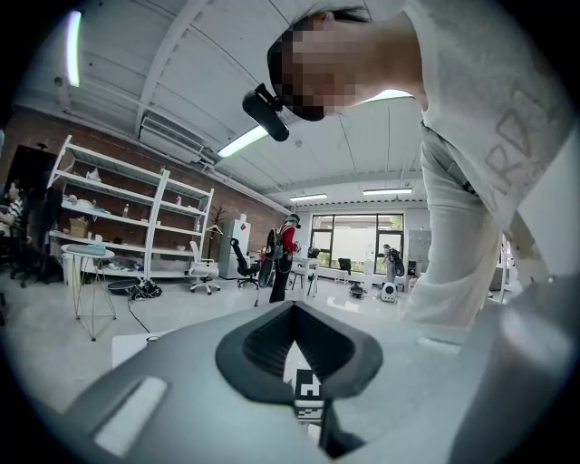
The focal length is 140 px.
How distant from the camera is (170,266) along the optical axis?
2360 millimetres

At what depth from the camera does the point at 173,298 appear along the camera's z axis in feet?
4.921

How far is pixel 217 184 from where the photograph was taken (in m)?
3.315

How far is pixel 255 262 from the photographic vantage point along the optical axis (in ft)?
10.144

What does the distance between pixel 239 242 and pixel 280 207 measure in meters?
2.281

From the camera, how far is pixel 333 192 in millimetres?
4193

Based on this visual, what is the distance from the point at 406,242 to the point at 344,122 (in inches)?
150.71

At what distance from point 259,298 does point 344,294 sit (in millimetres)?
2038

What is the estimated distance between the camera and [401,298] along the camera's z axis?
2572mm

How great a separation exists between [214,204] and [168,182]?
1.391 meters

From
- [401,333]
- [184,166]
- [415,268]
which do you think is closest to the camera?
[401,333]

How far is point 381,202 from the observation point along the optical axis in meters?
4.117

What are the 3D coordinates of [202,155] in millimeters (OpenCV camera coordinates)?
(-1872, -1647, 2382)

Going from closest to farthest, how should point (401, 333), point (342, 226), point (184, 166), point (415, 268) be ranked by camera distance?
point (401, 333), point (184, 166), point (415, 268), point (342, 226)

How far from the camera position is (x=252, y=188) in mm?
4530

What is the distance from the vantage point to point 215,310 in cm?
155.9

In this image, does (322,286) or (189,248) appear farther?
(322,286)

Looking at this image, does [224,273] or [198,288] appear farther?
[224,273]

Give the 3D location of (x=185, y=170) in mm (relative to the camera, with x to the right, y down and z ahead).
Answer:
(-2458, -1448, 2565)

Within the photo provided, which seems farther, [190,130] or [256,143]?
[256,143]

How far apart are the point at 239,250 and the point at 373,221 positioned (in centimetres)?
435.8

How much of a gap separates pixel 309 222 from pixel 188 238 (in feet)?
13.693

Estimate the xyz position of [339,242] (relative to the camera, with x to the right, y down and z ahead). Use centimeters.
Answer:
(181.0, 36.4, 489.7)
